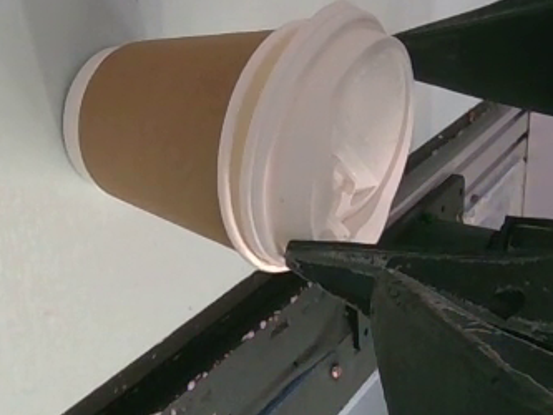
> Compute the real length of the cup at [238, 131]. (in cm) Format: JSON
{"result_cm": 12.4}
> Measured side to side, is the cup at [238, 131] larger than 20 centimetres? Format: JSON
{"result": false}
> How far is the cup at [238, 131] from me, looking through this camera? (in cm) Format: JSON
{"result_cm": 21.5}
